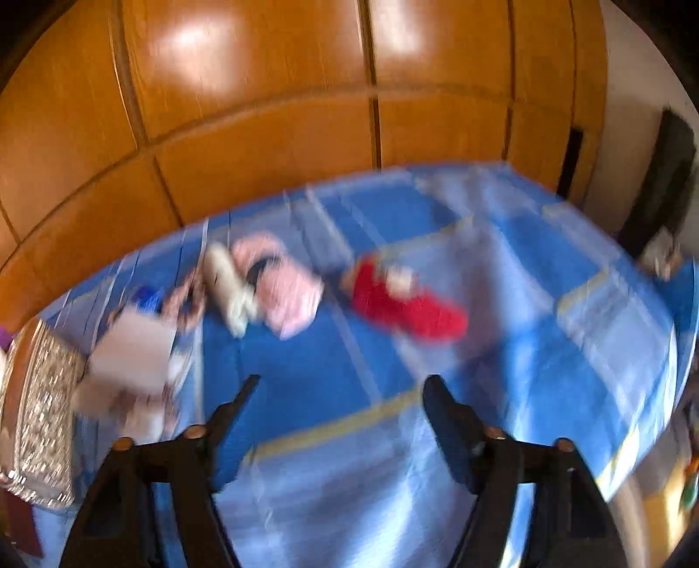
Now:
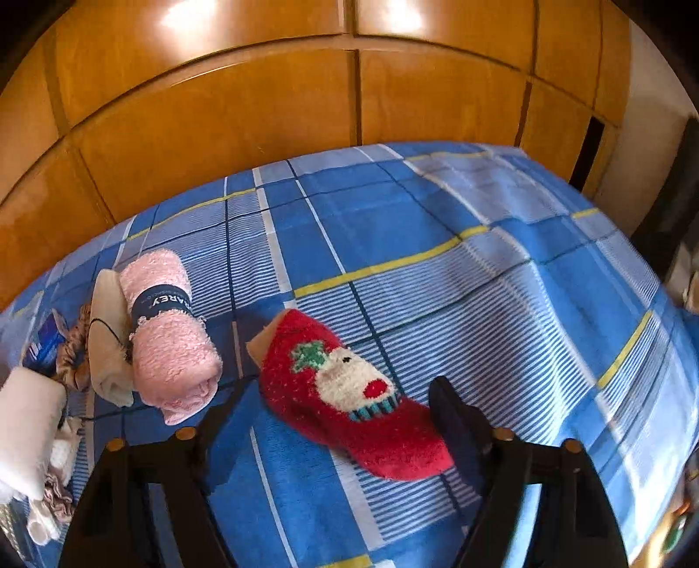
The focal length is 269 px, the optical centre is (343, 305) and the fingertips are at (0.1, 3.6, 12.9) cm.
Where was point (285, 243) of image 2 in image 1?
[341, 231]
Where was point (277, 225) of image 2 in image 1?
[333, 221]
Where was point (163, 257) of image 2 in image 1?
[266, 235]
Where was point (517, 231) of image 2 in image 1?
[493, 219]
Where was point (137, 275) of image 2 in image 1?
[250, 245]
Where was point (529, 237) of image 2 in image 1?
[503, 223]
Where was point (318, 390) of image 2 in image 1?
[387, 292]
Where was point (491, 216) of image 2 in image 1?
[475, 212]
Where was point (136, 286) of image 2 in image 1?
[251, 252]
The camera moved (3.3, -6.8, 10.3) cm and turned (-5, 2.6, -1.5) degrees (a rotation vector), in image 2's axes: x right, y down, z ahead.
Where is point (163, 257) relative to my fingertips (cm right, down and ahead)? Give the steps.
In image 1: (266, 235)
Lens distortion: too large to triangulate
Depth ~ 15.6 cm
Right of the camera ~ -12.6 cm
Down from the camera ~ -3.4 cm
Offset = (right, down, depth) - fingertips = (-12.6, -3.4, 15.6) - (0.1, 3.6, 12.9) = (-12.7, -7.0, 2.7) cm
Is that point where the fingertips would close? no
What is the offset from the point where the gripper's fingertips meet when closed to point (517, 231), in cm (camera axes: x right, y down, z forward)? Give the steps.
In image 1: (493, 219)
Lens distortion: too large to triangulate
Depth ~ 18.9 cm
Right of the camera ~ 15.0 cm
Down from the camera ~ -6.4 cm
Offset = (right, down, depth) - fingertips = (15.0, -6.4, 18.9) - (0.1, 3.6, 12.9) = (14.9, -10.0, 6.0) cm
Is that point where the fingertips would close? no
